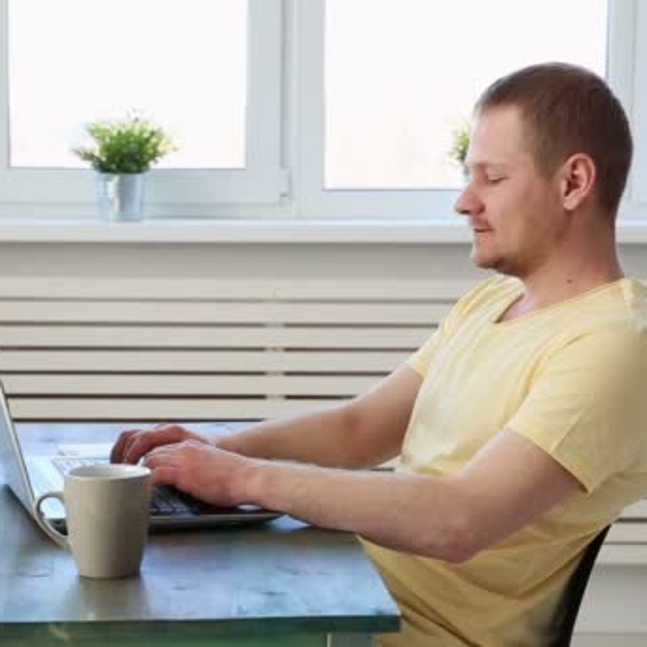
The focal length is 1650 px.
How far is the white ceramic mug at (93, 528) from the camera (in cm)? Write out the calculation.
Opposite edges: (34, 514), (150, 514)
Physical size ~ 10.1 cm
Apparent size = 150 - 34 = 116 px
Distance = focal length * physical size / apparent size = 1650 * 10.1 / 116 = 143.7 cm
